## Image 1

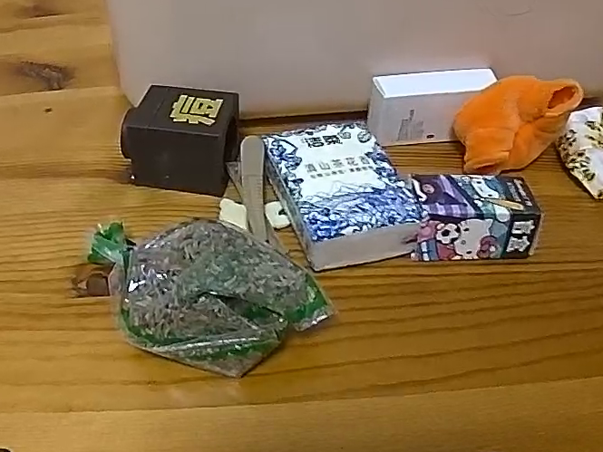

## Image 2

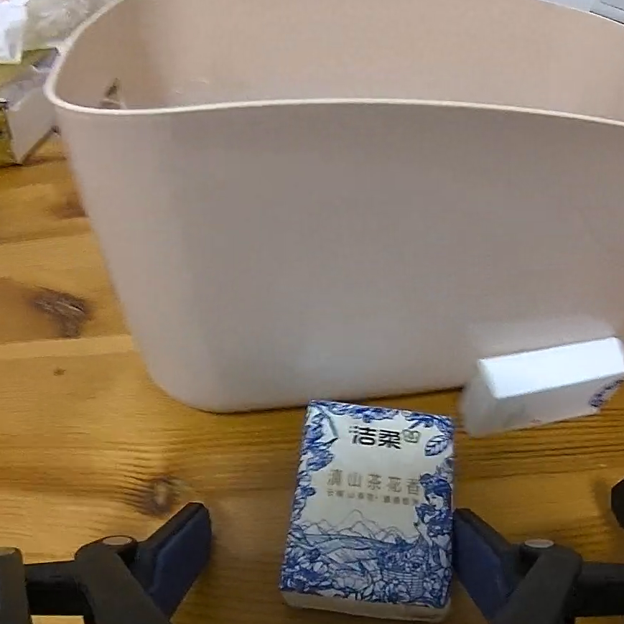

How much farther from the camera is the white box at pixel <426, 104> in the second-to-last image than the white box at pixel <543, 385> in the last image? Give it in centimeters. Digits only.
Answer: 11.5
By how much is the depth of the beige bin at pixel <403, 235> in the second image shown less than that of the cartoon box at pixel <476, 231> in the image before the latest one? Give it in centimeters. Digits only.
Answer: 12.0
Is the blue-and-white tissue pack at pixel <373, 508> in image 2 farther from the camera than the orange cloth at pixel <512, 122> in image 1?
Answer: No.
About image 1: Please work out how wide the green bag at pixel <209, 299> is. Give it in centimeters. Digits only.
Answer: 4.6
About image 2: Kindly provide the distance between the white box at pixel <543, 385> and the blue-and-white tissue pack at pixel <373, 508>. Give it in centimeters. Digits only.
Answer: 7.0
